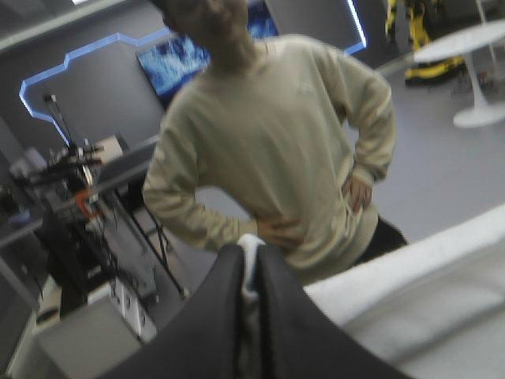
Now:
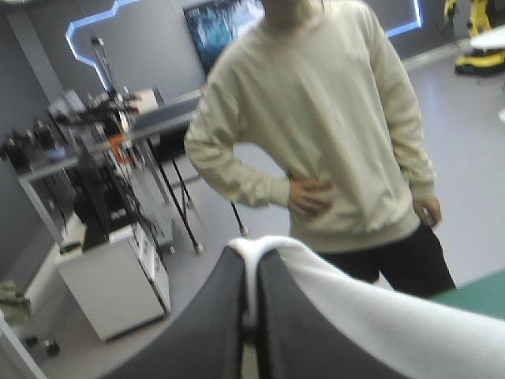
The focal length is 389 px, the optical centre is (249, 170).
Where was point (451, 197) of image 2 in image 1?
[421, 204]
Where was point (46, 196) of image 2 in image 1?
[18, 263]
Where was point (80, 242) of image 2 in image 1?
[57, 307]
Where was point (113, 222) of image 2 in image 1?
[89, 281]
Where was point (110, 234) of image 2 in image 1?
[88, 295]
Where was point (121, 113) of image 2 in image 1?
[84, 166]
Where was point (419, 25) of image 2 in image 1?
[364, 46]
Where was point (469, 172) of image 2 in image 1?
[434, 178]
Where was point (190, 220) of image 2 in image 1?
[171, 265]
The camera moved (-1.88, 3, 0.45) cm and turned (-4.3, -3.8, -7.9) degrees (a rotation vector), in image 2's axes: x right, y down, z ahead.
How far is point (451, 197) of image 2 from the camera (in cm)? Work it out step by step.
In image 1: (421, 204)
Lens distortion: small
Corrected for the turn = (421, 204) rotated by (4.3, 3.8, 7.9) degrees = (447, 201)
Shift in x = 447 - 451 = -4 px, too small to triangulate
Estimated depth ≈ 240.6 cm
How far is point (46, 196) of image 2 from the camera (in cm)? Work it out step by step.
In image 1: (18, 263)
Lens distortion: small
Corrected for the turn = (18, 263) rotated by (4.3, 3.8, 7.9) degrees = (46, 201)
Shift in y = 201 - 196 = 5 px, too small to triangulate
Estimated depth ≈ 293.4 cm
